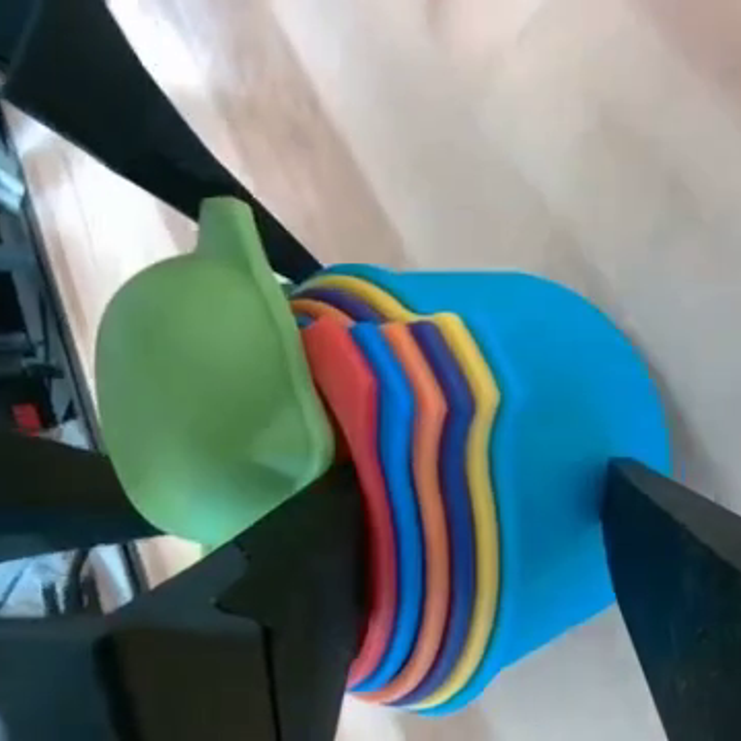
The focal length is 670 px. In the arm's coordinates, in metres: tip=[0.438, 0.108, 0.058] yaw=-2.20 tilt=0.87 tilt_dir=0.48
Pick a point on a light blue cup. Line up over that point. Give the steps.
Light blue cup: pixel (560, 392)
Spot straight below the gripper: (491, 492)
Gap right in the image ≈ 0.007 m
Gap up in the image ≈ 0.016 m
Image right, in the arm's axes = (cos(yaw), sin(yaw)) = (cos(-2.20), sin(-2.20)) = (-0.589, -0.808)
Image up, in the arm's axes = (-sin(yaw), cos(yaw)) = (0.808, -0.589)
Move = gap right × image right + gap up × image up = 0.007 × (-0.589, -0.808) + 0.016 × (0.808, -0.589) = (0.009, -0.015) m
Target = tip + move = (0.438, 0.108) + (0.009, -0.015) = (0.447, 0.093) m
Length of the move = √(0.009² + (-0.015)²) = 0.017 m
Lined up to begin with (within 0.02 m)? 0.017 < 0.02, so yes
